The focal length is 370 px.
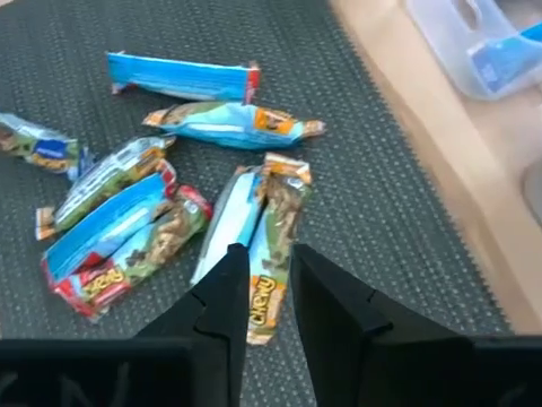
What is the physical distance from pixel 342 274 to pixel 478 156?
0.812ft

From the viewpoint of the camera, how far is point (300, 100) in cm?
30.5

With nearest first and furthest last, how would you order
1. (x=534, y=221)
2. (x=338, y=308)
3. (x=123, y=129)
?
(x=338, y=308) → (x=534, y=221) → (x=123, y=129)

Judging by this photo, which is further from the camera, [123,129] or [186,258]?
[123,129]

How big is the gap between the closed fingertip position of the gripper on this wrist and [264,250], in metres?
0.150

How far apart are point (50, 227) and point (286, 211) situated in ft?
0.588

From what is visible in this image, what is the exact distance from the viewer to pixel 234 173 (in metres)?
0.293

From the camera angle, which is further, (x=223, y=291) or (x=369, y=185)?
(x=369, y=185)

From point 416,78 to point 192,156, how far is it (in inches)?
7.52

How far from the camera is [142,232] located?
0.270 metres

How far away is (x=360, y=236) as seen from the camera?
27.6 cm

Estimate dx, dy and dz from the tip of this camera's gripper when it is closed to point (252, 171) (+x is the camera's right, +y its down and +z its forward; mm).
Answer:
(-16, -42, 165)

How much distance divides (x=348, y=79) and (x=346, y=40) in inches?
1.48

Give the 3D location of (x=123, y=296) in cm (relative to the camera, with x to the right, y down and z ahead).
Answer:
(-11.4, 7.2, 27.5)

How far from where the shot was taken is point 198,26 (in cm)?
32.8

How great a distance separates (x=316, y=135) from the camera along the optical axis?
296 mm

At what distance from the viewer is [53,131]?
303mm

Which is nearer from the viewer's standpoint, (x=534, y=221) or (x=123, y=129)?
(x=534, y=221)

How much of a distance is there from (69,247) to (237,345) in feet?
0.804

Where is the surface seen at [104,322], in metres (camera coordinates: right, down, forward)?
(-0.128, 0.092, 0.272)

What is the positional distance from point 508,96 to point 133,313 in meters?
0.332

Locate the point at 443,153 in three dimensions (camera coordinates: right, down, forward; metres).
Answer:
(0.129, -0.038, 0.287)

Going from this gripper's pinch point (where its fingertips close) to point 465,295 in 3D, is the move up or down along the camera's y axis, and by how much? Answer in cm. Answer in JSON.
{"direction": "down", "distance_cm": 4.6}

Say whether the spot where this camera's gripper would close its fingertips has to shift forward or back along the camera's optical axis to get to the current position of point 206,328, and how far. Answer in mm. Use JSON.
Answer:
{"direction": "back", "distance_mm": 50}

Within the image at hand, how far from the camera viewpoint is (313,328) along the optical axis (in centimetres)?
8.7

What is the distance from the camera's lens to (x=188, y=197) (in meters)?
0.268

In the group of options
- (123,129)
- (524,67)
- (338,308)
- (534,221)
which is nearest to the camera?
(338,308)
